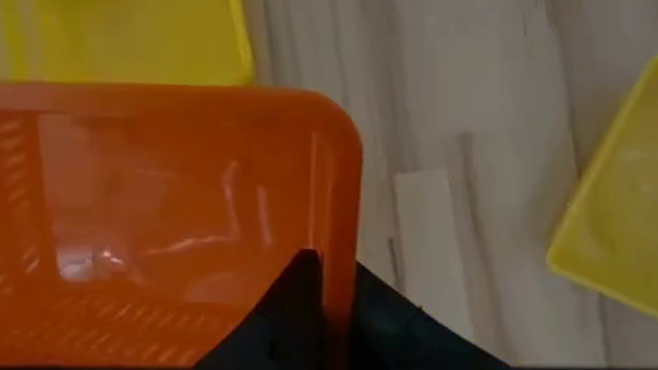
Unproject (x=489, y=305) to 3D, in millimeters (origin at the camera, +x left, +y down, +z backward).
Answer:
(-126, 96, -399)

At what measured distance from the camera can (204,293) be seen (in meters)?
0.185

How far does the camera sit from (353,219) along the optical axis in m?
0.077

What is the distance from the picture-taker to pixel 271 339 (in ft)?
0.216

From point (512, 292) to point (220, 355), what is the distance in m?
0.376

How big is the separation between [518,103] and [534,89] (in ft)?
0.051

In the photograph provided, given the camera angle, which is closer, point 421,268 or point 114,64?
point 114,64

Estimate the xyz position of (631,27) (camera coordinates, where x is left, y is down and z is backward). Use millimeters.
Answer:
(-221, -116, -381)

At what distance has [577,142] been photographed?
1.272 ft

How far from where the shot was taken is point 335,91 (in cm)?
41.1

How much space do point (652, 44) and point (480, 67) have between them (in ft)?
0.393

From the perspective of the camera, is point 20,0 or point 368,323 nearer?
point 368,323

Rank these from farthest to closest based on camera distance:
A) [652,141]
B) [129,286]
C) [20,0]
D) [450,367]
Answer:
[652,141], [20,0], [129,286], [450,367]

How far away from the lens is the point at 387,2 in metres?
0.404

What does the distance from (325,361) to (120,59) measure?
0.862ft

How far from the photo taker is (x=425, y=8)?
400 millimetres

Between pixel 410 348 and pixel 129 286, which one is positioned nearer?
pixel 410 348

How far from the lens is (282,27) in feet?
1.365

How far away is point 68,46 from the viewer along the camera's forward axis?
11.32 inches

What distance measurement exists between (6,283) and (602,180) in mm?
392

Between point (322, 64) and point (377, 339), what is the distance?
0.364 meters

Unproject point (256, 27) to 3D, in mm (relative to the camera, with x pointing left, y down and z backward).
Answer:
(63, -135, -420)

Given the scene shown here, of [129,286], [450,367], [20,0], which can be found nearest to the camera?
[450,367]
